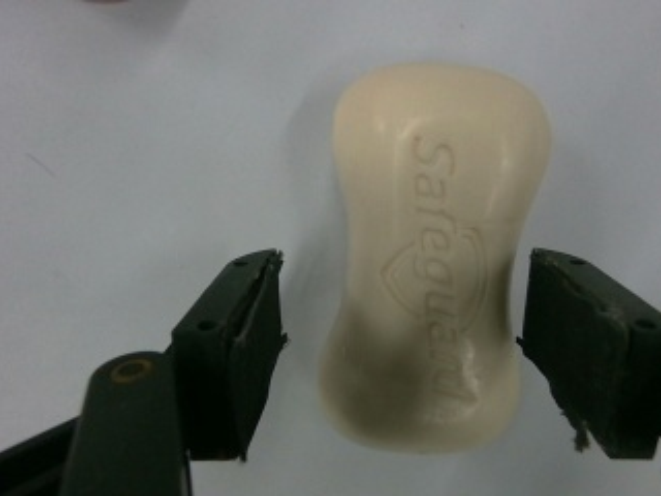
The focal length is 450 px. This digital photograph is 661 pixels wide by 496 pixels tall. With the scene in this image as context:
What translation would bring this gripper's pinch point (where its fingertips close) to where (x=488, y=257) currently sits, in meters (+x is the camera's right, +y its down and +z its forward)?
(0.016, -0.005, -0.016)

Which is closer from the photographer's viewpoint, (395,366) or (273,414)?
(395,366)

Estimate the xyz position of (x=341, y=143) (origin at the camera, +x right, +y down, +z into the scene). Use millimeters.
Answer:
(3, -24, 101)

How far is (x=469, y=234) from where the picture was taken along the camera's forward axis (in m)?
0.095

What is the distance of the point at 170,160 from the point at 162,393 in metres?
0.080

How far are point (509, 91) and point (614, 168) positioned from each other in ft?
0.173

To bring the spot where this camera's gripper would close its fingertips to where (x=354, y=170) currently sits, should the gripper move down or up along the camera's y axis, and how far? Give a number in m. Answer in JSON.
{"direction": "up", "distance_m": 0.025}

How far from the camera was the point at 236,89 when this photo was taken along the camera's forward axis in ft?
0.406

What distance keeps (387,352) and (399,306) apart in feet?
0.038

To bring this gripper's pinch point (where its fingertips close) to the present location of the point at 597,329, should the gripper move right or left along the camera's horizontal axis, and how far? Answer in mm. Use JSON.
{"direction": "right", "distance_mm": 25}

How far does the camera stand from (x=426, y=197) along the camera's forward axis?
0.094 m

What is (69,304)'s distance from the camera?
0.133 m

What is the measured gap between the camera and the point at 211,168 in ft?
0.417

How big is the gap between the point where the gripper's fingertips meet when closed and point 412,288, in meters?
0.015

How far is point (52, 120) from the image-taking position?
0.412 feet

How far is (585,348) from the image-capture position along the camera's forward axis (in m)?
0.073

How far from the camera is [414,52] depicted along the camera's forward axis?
121 mm

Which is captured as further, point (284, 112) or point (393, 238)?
point (284, 112)

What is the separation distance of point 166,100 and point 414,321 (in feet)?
0.288

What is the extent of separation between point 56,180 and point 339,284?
0.082 metres

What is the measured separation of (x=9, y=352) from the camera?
5.34 inches

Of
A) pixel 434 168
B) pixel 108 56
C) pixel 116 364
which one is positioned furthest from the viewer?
pixel 108 56

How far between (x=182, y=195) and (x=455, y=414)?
91 millimetres

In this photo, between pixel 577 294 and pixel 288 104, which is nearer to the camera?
pixel 577 294

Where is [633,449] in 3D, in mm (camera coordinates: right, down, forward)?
(48, 32, 67)

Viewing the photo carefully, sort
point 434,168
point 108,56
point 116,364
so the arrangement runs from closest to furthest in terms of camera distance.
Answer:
point 116,364
point 434,168
point 108,56

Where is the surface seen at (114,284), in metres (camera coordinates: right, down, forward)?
(-0.061, 0.010, 0.132)
